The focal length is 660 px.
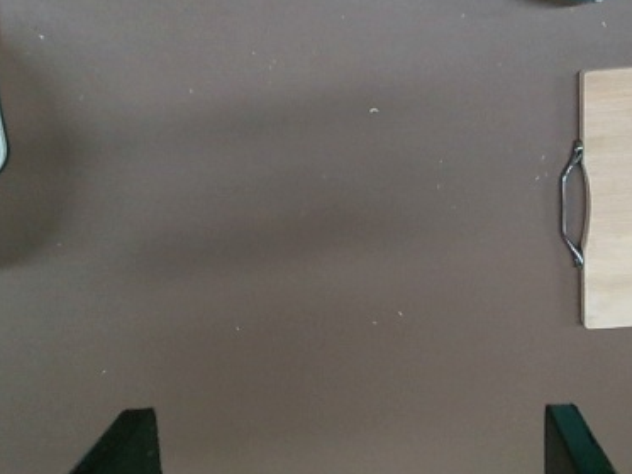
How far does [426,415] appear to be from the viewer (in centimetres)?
65.0

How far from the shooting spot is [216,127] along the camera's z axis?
22.89 inches

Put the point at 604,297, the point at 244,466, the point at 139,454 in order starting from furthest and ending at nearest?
the point at 244,466
the point at 604,297
the point at 139,454

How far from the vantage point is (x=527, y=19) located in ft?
1.676

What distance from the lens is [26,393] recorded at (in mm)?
704

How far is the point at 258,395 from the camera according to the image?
0.669m

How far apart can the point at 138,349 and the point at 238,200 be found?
0.186 m

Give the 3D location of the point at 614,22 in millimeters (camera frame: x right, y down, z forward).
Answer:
(245, -176, 501)

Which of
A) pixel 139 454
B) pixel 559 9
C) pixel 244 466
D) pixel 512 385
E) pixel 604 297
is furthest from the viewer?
pixel 244 466

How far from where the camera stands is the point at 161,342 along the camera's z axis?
0.663m

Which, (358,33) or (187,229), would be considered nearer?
(358,33)

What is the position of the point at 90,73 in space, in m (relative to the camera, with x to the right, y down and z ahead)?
(-0.193, -0.142, 0.581)

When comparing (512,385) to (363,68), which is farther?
(512,385)

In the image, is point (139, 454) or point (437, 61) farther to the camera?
point (437, 61)

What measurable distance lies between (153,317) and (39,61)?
252mm

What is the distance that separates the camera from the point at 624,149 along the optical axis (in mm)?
524

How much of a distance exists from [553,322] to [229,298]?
30.3 cm

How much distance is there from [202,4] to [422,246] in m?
0.283

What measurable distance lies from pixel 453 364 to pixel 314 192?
0.698 feet

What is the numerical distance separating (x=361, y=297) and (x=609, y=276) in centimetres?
22.5

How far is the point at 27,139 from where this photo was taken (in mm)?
611

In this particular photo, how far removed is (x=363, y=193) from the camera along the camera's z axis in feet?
1.911

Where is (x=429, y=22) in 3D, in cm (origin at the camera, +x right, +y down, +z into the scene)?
(9.4, -17.7, 52.4)
